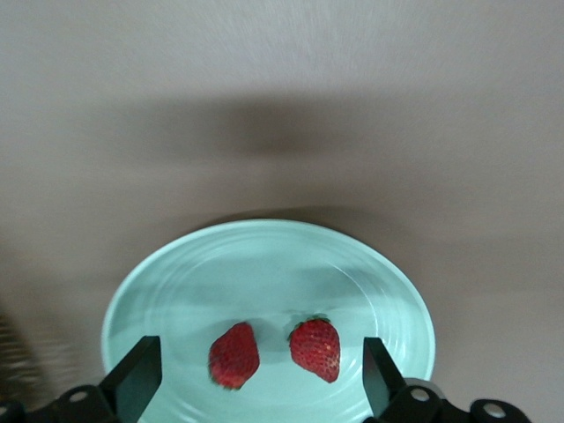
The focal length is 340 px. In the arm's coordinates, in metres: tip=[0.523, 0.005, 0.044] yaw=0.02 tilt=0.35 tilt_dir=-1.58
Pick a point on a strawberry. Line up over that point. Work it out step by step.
Strawberry: at (233, 352)
Spot straight below the gripper: (267, 285)
Offset right in the picture ≈ -0.021 m
Offset up in the picture ≈ -0.034 m
Picture right, in the arm's axes = (cos(yaw), sin(yaw)) = (cos(0.02), sin(0.02)) = (1.000, 0.020)
Picture up, in the arm's axes = (-sin(yaw), cos(yaw)) = (-0.020, 1.000)
Move = offset right × picture right + offset up × picture up = -0.021 × (1.000, 0.020) + (-0.034) × (-0.020, 1.000) = (-0.020, -0.034) m
Goal = tip + move = (0.523, 0.005) + (-0.020, -0.034) = (0.503, -0.029) m
Length of the move = √((-0.020)² + (-0.034)²) = 0.039 m
Lined up before moving (within 0.02 m)? 0.039 ≥ 0.02, so no
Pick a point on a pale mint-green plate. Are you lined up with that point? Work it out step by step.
Pale mint-green plate: at (269, 273)
Spot straight below the gripper: (267, 285)
Offset right in the picture ≈ 0.001 m
Offset up in the picture ≈ 0.008 m
Picture right, in the arm's axes = (cos(yaw), sin(yaw)) = (cos(0.02), sin(0.02)) = (1.000, 0.020)
Picture up, in the arm's axes = (-sin(yaw), cos(yaw)) = (-0.020, 1.000)
Move = offset right × picture right + offset up × picture up = 0.001 × (1.000, 0.020) + 0.008 × (-0.020, 1.000) = (0.001, 0.008) m
Goal = tip + move = (0.523, 0.005) + (0.001, 0.008) = (0.524, 0.013) m
Length of the move = √(0.001² + 0.008²) = 0.008 m
Lined up (within 0.02 m)? 0.008 < 0.02, so yes
